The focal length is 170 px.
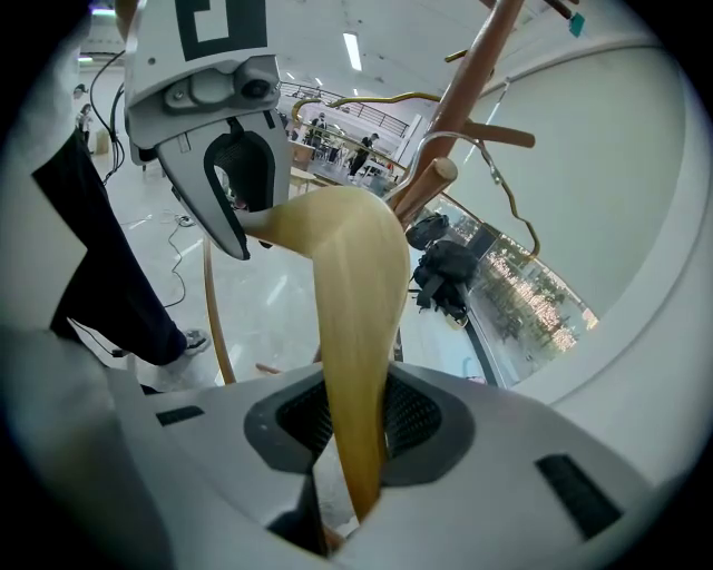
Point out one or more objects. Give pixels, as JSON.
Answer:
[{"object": "short wooden peg", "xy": [421, 184]}, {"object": "hook", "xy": [494, 169]}]

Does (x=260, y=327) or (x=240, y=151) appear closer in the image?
(x=240, y=151)

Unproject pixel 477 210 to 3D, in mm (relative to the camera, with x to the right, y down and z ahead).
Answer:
(834, -494, 1005)

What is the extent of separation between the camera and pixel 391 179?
3193 mm

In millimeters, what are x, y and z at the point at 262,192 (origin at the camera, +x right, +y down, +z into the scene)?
(-84, -76, 122)

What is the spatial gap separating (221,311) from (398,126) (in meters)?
7.904

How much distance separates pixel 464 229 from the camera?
1.309m

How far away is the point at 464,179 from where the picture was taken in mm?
1272

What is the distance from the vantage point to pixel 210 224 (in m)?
0.085

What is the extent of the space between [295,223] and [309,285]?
112.1cm

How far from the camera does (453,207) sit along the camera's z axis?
149.0cm

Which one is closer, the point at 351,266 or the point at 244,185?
the point at 351,266

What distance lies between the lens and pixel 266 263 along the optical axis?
3.727 ft

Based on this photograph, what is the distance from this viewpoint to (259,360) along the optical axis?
0.677 m

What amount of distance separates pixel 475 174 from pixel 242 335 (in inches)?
79.13

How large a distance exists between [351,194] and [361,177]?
504.5 cm

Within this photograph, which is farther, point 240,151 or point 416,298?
point 416,298

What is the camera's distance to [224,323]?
27.74 inches
